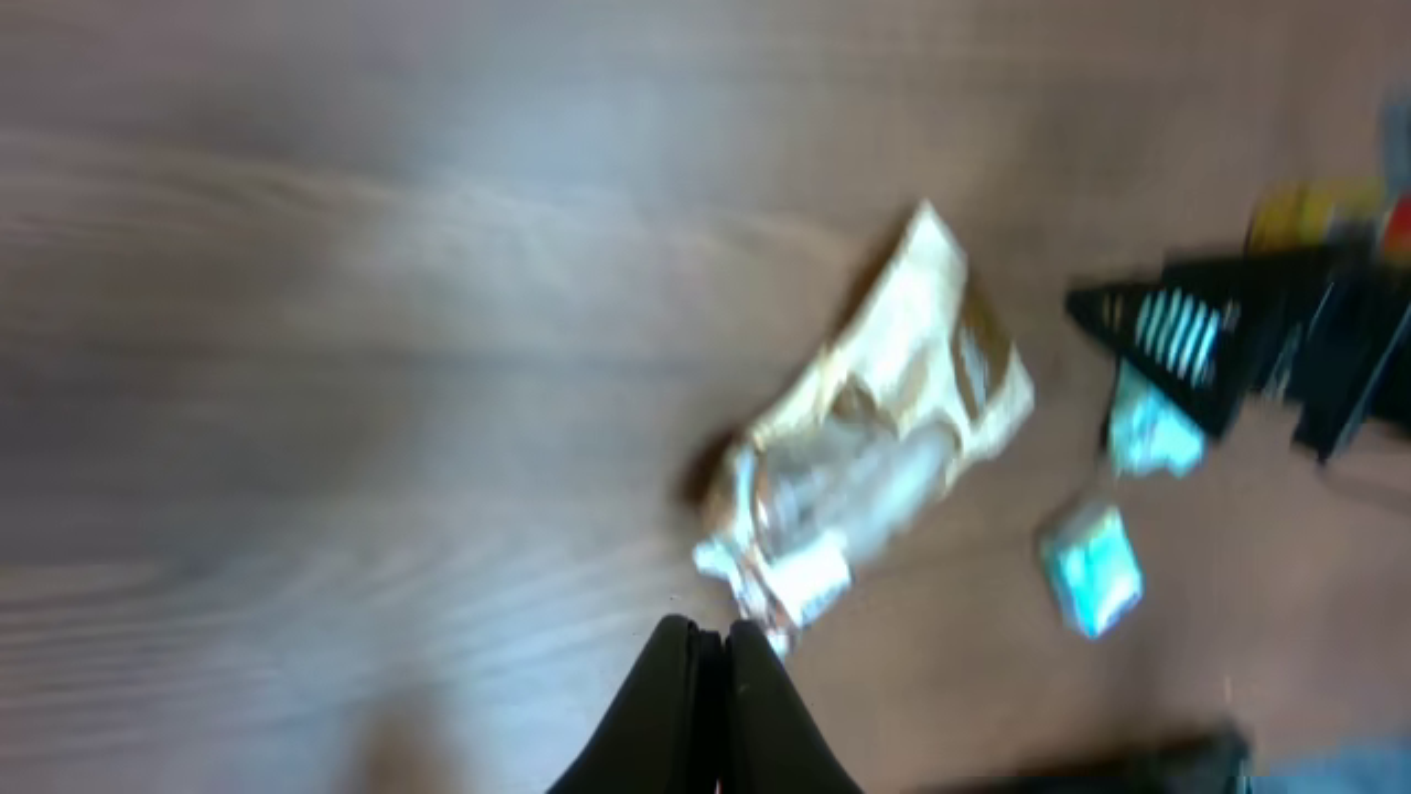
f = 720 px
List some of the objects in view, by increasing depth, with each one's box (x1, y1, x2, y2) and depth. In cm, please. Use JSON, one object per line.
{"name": "crumpled plastic wrapper", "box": [694, 203, 1034, 655], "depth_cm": 36.1}
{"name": "small teal packet", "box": [1041, 501, 1142, 640], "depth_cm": 46.4}

